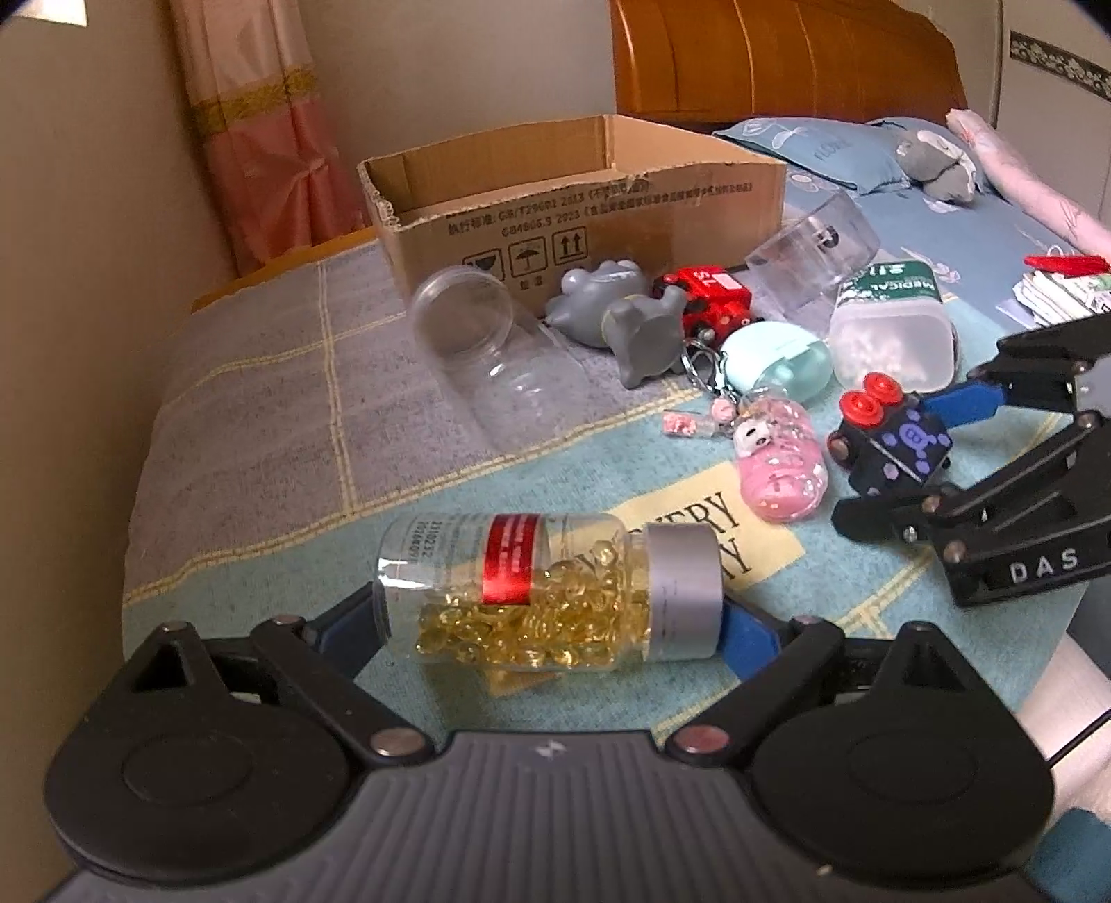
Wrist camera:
Flicking between left and right images of a stereo camera here, which would appear to jump more: the red toy car or the bottle located at (487,590)?
1. the red toy car
2. the bottle
2
In a depth map where nearer surfaces are rendered brighter, which of the red toy car or the bottle located at (487,590) would appear darker?
1. the bottle
2. the red toy car
2
Would a coin placed midway between the bottle located at (487,590) and the red toy car be on the left of the red toy car in the photo?
1. no
2. yes
2
